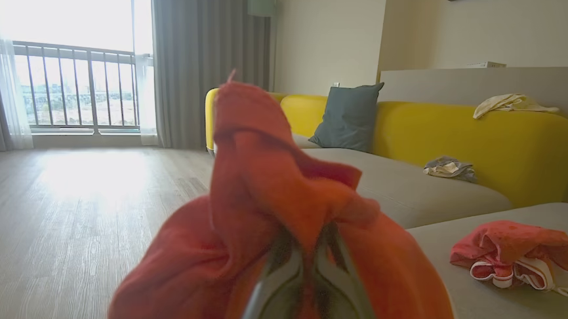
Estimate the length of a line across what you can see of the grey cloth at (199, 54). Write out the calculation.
Actual size ≈ 122.1 cm
Endpoints: (154, 54), (269, 54)
Size in pixels = 269 − 154 = 115 px
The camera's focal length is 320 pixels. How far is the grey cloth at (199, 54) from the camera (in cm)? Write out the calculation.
Distance = focal length × actual size ÷ size in pixels = 320 × 122.1 ÷ 115 = 339.8 cm
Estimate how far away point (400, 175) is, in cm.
128.2
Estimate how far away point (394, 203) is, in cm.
107.2
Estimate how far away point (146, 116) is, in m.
3.15
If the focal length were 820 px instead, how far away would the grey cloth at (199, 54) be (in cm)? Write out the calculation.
Distance = focal length × actual size ÷ size in pixels = 820 × 122.1 ÷ 115 = 870.6 cm
